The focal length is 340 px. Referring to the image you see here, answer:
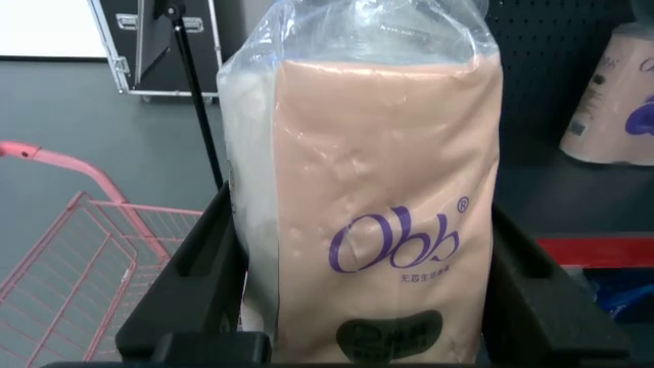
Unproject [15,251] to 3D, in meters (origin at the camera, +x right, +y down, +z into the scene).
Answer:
(-1.400, 0.287, 1.511)

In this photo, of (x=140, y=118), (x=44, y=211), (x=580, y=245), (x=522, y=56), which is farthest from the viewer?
(x=140, y=118)

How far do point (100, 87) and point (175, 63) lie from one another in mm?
851

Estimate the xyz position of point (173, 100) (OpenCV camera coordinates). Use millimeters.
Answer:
(-1141, -652, 2501)

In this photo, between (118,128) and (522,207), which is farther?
(118,128)

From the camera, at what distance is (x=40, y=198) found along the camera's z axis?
69.12 inches

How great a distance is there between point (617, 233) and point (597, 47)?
1.164ft

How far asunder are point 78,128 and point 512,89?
2.572 metres

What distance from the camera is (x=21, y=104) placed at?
2394 millimetres

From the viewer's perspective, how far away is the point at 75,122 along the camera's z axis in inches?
89.43

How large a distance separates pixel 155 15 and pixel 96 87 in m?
2.445

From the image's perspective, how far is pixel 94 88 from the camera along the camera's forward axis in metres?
2.617

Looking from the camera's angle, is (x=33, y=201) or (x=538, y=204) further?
(x=33, y=201)

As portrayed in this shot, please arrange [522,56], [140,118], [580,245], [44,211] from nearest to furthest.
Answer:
[580,245] < [522,56] < [44,211] < [140,118]

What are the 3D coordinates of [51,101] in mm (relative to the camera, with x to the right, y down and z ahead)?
(-2007, -632, 2445)

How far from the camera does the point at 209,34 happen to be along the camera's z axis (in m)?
2.169

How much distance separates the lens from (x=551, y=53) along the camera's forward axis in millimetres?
579

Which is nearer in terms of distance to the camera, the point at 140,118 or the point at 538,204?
the point at 538,204

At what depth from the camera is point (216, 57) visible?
2257 millimetres

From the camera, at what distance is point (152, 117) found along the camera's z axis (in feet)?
7.762

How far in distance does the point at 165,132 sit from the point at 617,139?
2.324m

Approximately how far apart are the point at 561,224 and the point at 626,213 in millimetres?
114

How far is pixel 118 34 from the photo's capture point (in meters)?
2.126
